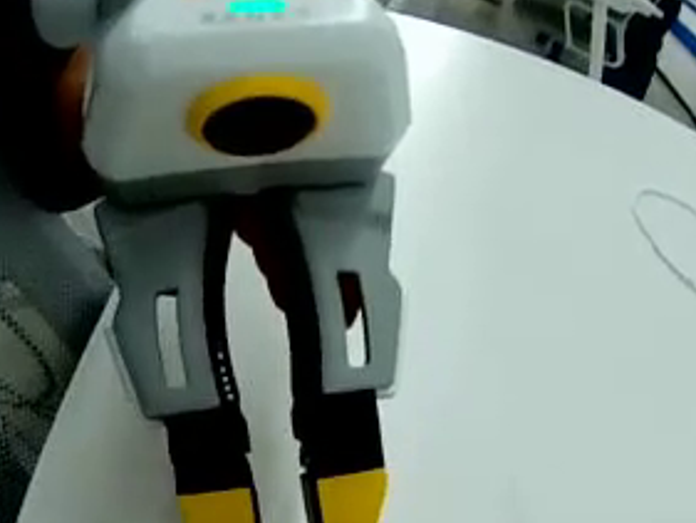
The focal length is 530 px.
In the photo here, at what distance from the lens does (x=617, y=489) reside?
25.6 centimetres

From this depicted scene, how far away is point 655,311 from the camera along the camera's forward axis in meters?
0.368

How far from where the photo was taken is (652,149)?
0.577 metres

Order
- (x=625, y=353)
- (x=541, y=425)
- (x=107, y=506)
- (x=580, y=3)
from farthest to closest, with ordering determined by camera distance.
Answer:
(x=580, y=3) > (x=625, y=353) > (x=541, y=425) > (x=107, y=506)

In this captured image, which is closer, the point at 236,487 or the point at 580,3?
the point at 236,487

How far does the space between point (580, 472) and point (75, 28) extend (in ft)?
0.994

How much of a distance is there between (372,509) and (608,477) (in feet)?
0.662

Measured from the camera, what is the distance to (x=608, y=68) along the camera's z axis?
2144 millimetres

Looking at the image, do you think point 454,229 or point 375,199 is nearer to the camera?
point 375,199

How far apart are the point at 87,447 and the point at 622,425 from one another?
0.310m

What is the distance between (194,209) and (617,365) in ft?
0.990

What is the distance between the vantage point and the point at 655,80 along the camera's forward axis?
3250 mm

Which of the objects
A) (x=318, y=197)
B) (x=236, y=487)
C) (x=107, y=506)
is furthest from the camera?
(x=107, y=506)

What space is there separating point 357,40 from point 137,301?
86 mm

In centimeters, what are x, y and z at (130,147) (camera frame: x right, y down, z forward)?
(-4.5, -2.6, 10.2)

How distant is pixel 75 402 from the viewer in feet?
0.759

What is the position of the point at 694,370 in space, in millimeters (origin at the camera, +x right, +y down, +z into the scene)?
(271, 68, 336)

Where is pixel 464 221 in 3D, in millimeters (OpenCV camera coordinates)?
(86, -31, 380)

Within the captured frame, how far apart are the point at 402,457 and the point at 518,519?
7.1 centimetres

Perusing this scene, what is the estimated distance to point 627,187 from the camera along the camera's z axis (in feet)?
1.597

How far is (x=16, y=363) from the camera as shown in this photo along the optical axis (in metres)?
0.229

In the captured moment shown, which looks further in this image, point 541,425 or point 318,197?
point 541,425

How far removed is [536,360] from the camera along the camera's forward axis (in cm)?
30.6
